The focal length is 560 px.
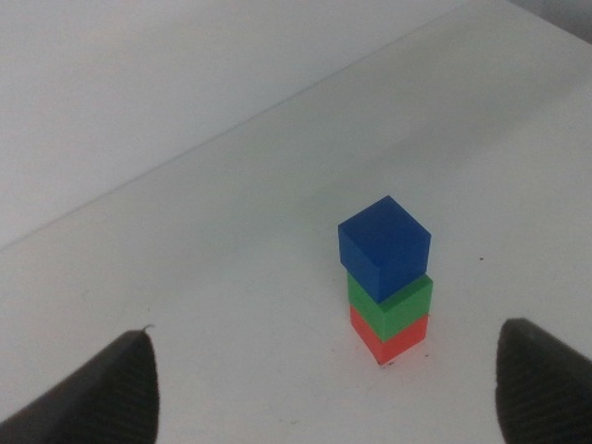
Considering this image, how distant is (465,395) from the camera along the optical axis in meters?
0.47

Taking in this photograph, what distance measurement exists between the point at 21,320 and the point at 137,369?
553 mm

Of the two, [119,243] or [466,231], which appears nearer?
[466,231]

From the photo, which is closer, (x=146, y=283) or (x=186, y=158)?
(x=146, y=283)

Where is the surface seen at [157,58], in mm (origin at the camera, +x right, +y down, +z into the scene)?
(-149, -176, 609)

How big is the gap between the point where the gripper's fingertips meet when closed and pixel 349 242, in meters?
0.30

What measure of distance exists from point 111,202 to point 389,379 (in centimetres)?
38.7

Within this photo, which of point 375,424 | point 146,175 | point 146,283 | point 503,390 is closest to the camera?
point 503,390

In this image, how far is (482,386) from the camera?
1.561 ft

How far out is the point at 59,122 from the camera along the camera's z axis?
593 millimetres

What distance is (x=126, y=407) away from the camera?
0.10m

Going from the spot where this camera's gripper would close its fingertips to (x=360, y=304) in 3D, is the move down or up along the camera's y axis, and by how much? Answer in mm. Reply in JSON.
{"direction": "down", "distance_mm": 41}

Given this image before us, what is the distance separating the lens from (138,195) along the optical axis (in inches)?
26.55

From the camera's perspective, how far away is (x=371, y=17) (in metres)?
0.74

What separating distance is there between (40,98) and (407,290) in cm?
40.5

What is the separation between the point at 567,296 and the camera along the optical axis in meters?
0.51

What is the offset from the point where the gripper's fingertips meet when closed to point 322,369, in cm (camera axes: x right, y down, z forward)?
(1.6, 10.5, 38.8)

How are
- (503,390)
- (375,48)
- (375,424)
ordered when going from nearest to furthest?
(503,390), (375,424), (375,48)

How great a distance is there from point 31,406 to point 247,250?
51.5 cm

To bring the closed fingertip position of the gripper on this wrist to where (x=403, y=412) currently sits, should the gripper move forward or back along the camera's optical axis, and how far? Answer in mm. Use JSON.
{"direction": "forward", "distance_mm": 354}

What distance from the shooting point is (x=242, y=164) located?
0.68m

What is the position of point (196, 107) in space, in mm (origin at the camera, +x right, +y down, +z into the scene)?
(-119, -137, 678)

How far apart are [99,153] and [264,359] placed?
309 millimetres

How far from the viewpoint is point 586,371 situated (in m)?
0.09

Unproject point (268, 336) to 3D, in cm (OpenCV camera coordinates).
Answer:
(-2.7, 11.0, 53.6)

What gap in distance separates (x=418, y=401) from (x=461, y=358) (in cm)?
5.6

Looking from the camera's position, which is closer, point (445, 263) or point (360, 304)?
point (360, 304)
